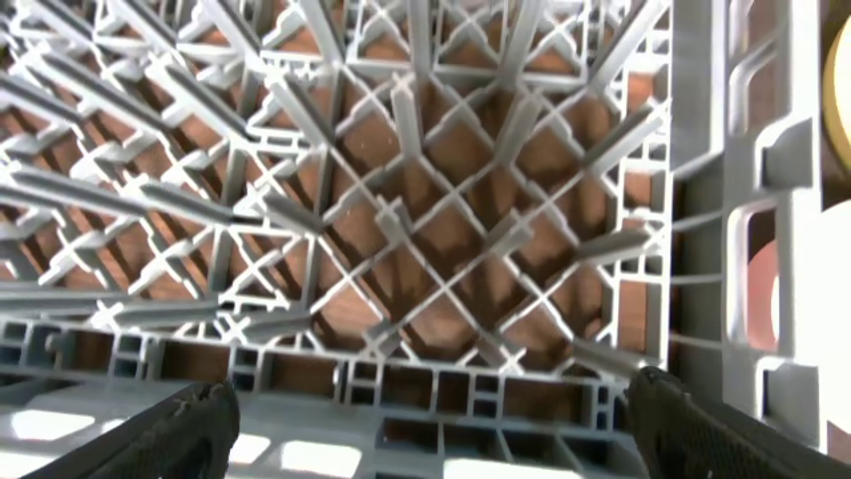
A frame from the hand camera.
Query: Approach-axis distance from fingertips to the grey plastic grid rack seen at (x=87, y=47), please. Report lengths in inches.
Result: 9.0
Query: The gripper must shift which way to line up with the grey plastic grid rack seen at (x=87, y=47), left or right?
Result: left
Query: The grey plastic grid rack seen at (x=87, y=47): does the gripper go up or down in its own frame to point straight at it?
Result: up
